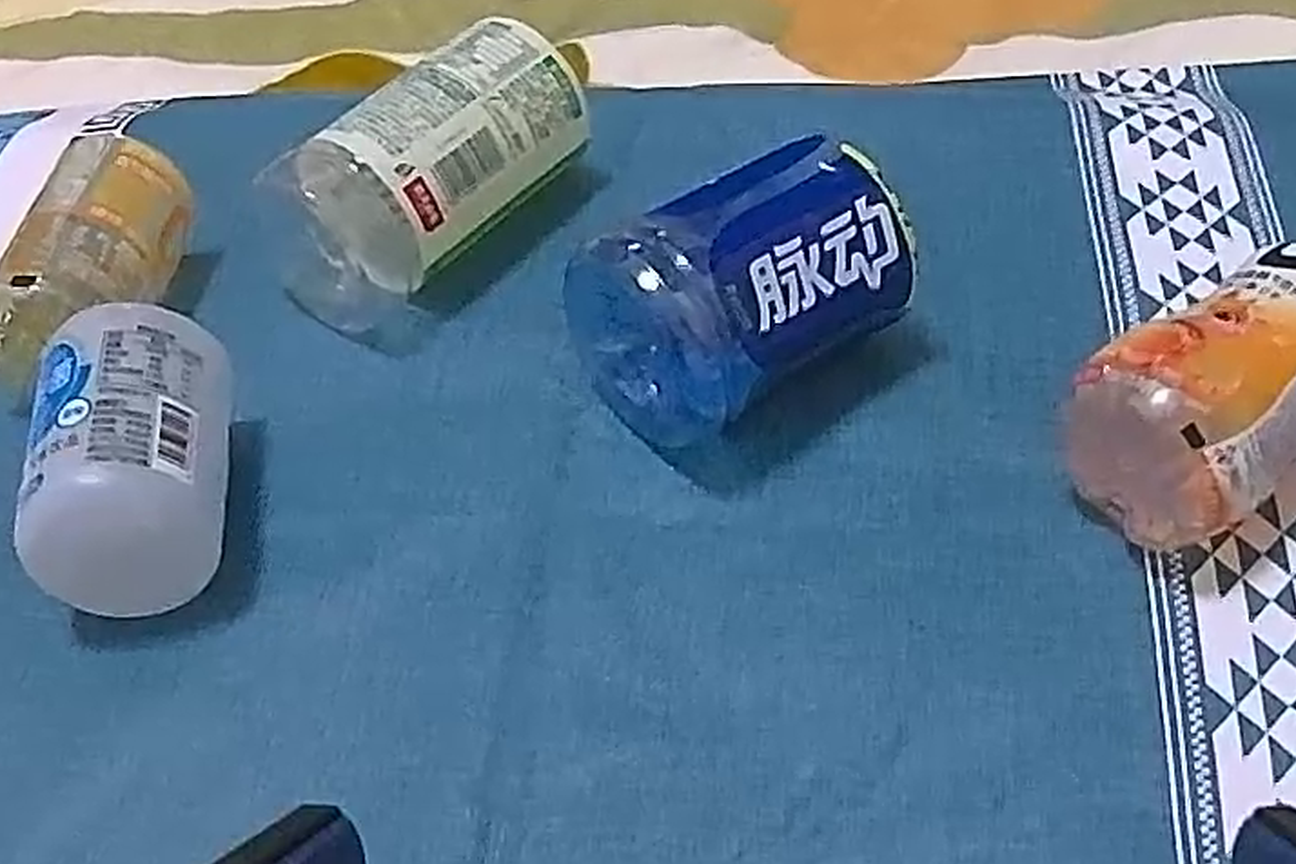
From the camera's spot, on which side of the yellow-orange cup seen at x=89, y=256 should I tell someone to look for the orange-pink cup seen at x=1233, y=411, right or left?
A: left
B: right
B: right

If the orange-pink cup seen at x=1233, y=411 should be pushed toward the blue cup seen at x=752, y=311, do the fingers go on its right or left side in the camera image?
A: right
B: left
A: right

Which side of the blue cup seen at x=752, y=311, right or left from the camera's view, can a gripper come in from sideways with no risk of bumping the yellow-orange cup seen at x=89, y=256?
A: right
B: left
A: right

